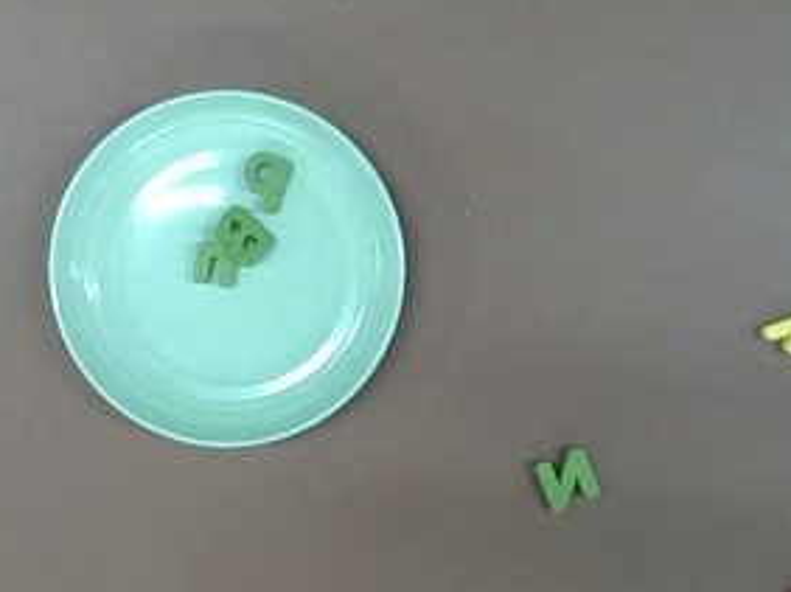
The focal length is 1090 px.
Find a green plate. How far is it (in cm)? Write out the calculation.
Position in the image: (214, 363)
Endpoints: (49, 267), (402, 267)
Span in pixels = 402 - 49 = 353 px
True span ~ 19.8 cm
Depth = focal length * true span / span in pixels = 1090 * 19.8 / 353 = 61.1 cm
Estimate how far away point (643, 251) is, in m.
0.624
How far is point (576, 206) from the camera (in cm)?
62.3
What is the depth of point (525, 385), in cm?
63.6
